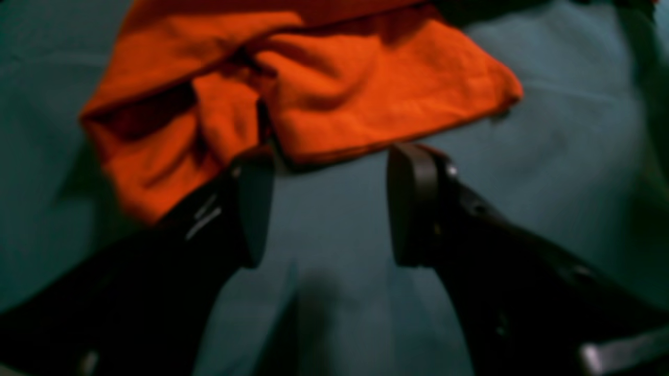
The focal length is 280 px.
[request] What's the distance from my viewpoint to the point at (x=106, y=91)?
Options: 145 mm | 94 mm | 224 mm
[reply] 145 mm
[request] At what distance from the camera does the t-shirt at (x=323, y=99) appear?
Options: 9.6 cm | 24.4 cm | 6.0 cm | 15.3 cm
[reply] 15.3 cm
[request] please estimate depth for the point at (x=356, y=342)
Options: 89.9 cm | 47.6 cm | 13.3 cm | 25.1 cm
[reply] 13.3 cm
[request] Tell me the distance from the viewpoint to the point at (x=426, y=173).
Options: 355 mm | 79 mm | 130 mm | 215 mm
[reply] 79 mm
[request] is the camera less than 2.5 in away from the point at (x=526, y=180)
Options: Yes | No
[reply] No
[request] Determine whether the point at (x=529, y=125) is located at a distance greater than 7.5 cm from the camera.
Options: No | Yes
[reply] Yes
